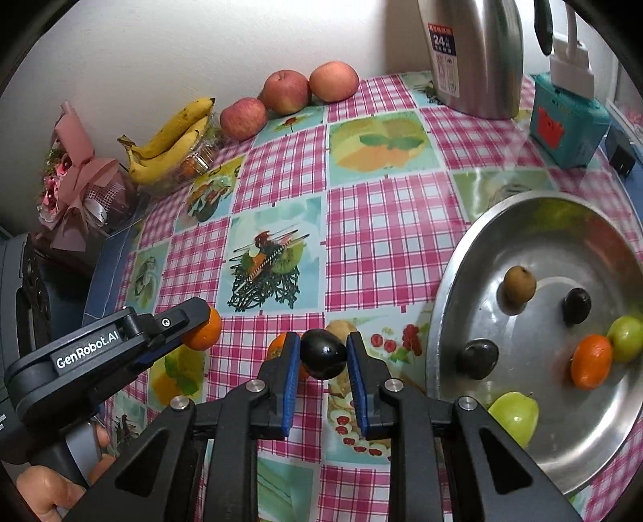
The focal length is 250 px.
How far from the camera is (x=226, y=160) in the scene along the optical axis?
0.351 m

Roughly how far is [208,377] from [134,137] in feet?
1.816

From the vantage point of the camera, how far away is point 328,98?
0.298 metres

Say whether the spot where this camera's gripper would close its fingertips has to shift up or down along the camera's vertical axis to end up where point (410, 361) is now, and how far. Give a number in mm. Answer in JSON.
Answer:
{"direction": "down", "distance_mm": 24}

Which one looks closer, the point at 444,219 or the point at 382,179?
the point at 444,219

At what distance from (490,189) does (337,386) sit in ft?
0.705

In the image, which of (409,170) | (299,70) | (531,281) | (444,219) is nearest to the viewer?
(531,281)

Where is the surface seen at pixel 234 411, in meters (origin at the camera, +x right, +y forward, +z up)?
(-0.025, 0.061, -0.039)

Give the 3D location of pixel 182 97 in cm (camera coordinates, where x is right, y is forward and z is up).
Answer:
(-26.4, 32.4, 34.3)

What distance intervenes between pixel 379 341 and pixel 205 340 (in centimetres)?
12.7

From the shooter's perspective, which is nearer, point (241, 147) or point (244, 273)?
point (244, 273)

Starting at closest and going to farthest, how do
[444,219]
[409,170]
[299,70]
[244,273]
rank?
[444,219], [409,170], [244,273], [299,70]

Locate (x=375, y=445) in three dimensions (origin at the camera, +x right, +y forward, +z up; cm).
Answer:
(3.9, 14.3, -12.0)

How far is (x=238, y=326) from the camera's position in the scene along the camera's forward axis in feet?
0.728

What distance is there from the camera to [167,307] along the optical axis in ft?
0.899

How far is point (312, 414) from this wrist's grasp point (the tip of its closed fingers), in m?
0.080

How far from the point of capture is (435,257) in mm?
177

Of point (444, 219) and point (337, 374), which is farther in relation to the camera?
point (444, 219)

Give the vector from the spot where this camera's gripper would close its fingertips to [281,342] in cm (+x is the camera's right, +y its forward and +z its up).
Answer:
(-2.8, 3.8, -1.0)

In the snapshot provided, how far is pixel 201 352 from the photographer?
0.228 m

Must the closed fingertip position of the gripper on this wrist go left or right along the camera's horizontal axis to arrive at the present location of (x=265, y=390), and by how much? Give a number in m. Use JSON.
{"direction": "left", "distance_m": 0.019}

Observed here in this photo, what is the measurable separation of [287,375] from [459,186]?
0.210m

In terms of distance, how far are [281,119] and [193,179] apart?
18.3 cm

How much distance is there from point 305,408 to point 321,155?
26.0 centimetres

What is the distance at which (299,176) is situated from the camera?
0.262 meters

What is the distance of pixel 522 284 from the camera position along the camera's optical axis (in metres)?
0.124
